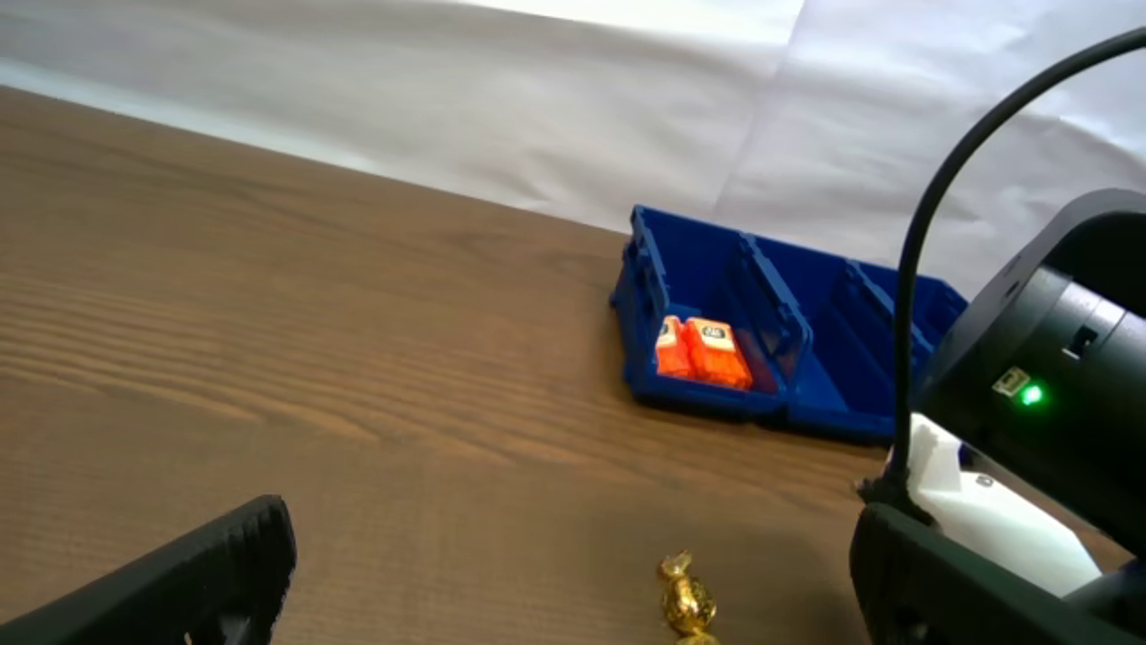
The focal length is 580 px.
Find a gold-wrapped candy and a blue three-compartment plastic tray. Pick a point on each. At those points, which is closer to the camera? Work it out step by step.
Gold-wrapped candy: pixel (686, 601), depth ≈ 26.7 cm
Blue three-compartment plastic tray: pixel (794, 305), depth ≈ 39.0 cm
Depths: 26.7 < 39.0
Answer: gold-wrapped candy
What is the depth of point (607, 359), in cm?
42.9
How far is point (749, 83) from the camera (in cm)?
53.6
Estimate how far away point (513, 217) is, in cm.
59.2
